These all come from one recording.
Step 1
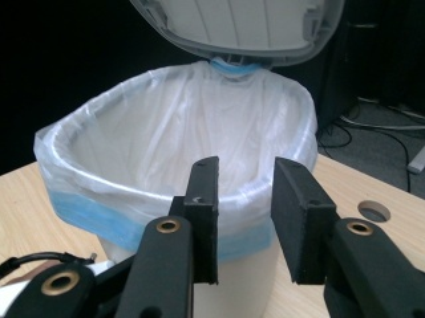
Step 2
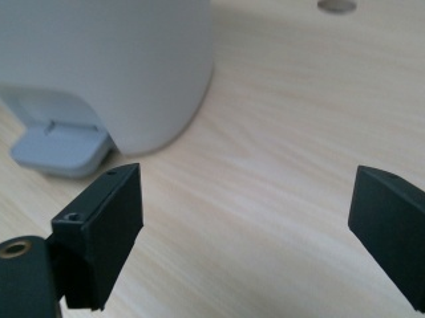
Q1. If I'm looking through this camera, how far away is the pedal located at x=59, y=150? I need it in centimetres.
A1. 20.9

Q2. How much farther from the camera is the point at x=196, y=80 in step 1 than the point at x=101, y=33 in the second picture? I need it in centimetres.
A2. 16.6

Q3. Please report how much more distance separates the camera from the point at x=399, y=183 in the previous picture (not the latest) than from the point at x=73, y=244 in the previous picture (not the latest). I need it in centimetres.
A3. 106.0

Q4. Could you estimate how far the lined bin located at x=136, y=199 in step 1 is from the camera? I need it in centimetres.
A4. 16.1

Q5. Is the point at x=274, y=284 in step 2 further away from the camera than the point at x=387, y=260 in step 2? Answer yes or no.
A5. Yes.

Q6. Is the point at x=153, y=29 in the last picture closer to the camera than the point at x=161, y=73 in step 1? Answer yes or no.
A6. Yes.

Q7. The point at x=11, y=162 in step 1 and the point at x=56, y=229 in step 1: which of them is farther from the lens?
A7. point at x=11, y=162 in step 1

